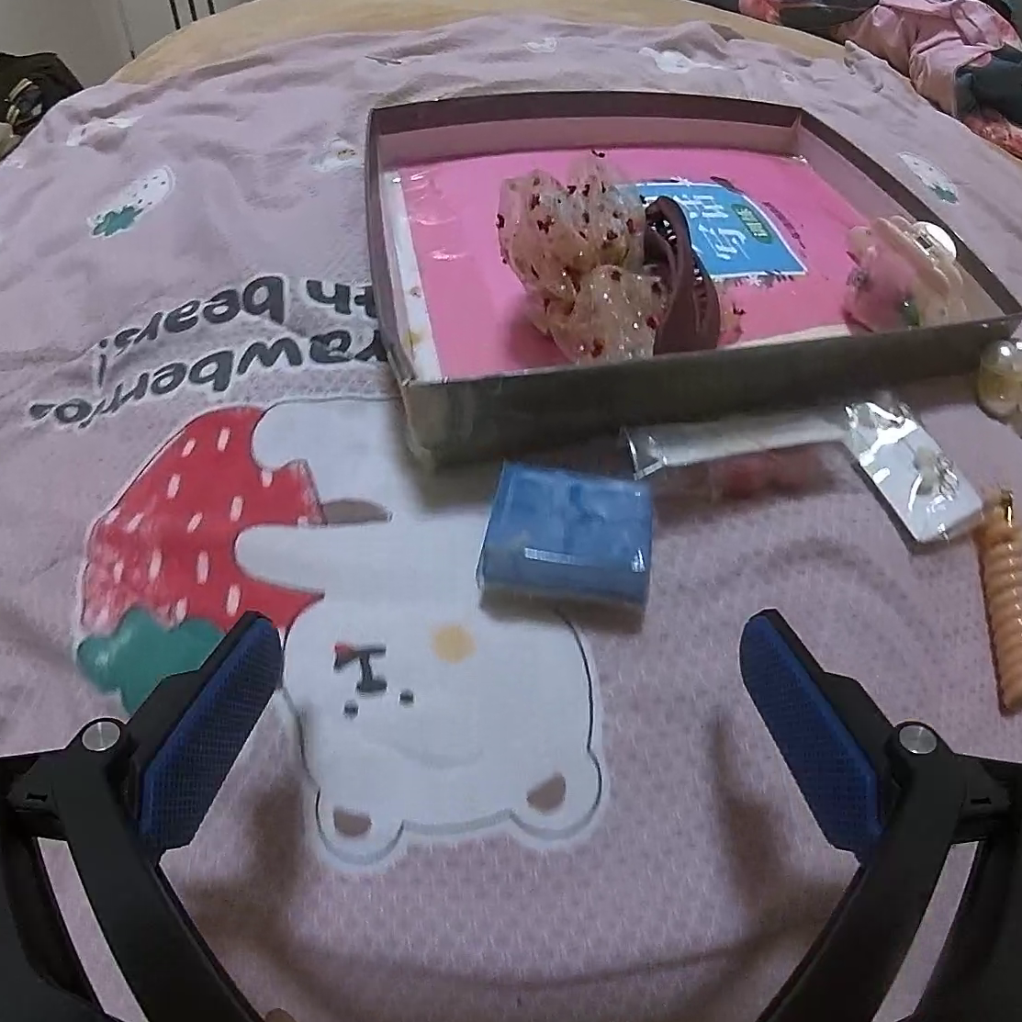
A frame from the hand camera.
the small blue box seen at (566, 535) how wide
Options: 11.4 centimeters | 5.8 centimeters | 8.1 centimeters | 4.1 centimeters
4.1 centimeters

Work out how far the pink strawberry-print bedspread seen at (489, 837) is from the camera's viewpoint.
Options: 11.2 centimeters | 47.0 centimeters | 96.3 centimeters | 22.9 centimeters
11.2 centimeters

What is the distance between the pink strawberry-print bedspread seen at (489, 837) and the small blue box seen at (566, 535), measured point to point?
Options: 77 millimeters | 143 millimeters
77 millimeters

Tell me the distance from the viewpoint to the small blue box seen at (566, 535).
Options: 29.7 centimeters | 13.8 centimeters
13.8 centimeters

